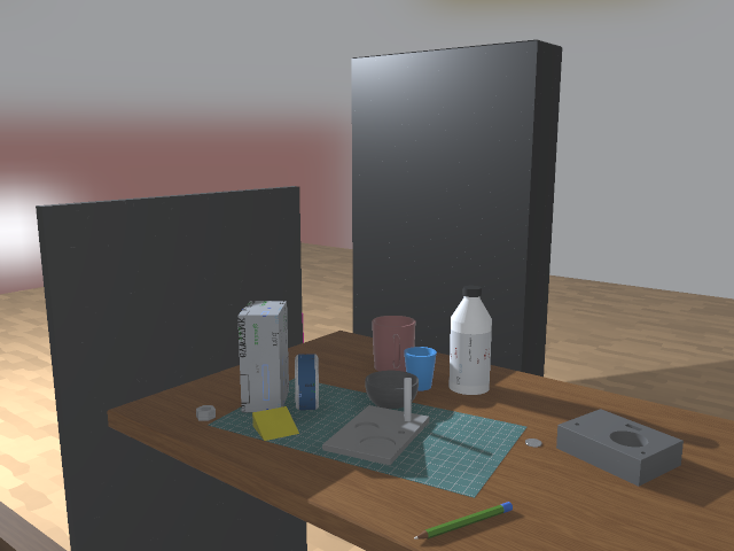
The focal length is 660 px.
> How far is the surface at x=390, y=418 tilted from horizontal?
~0°
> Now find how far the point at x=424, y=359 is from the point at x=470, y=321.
~0.10 m
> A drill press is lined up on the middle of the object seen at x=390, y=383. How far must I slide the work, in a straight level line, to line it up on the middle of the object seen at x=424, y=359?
~0.08 m
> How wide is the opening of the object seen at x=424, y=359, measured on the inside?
~0.05 m
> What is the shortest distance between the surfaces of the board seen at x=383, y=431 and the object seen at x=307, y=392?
~0.06 m
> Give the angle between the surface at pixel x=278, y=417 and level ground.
~22°
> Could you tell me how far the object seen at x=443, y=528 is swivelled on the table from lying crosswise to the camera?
~29°
